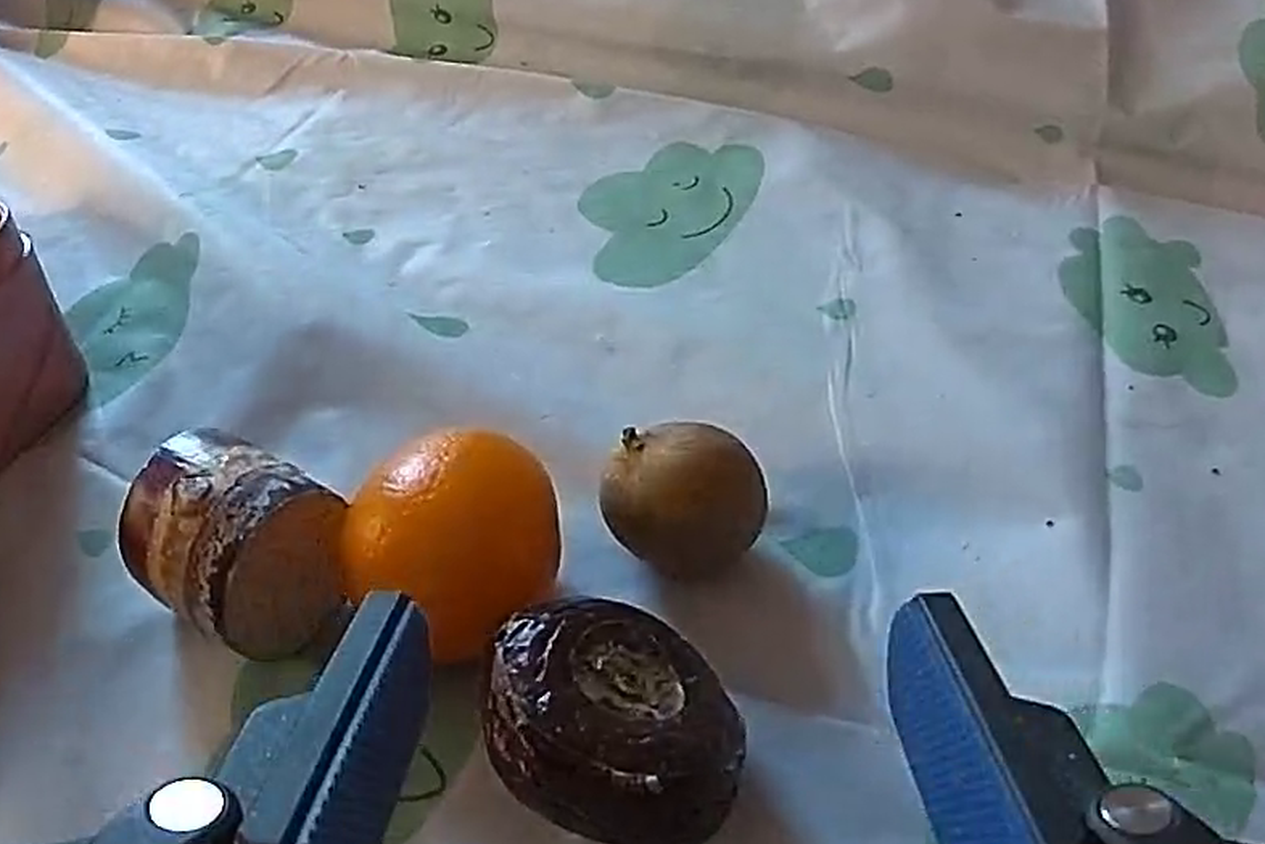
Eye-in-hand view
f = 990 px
If a crop mistakenly cut the cut purple-skinned chunk out of the photo, which half was removed, left or right?
left
From the camera's viewpoint, on which side of the brown round fruit at (684, 498) is the cut purple-skinned chunk not located: left or right?
right
